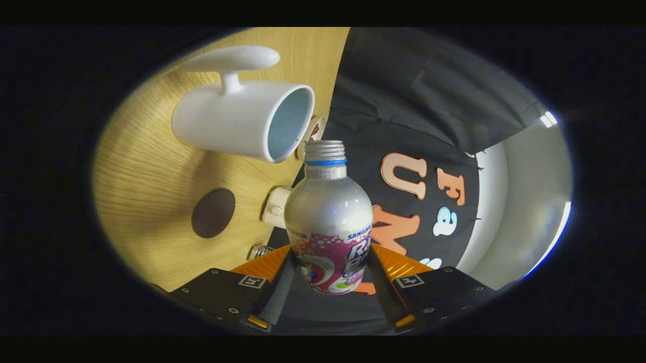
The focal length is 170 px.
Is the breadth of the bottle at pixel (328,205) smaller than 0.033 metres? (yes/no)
no
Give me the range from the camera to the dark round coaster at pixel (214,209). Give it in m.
0.215 metres
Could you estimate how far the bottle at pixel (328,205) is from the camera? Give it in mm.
97 millimetres
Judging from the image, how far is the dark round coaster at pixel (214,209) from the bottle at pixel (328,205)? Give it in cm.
21.8 centimetres
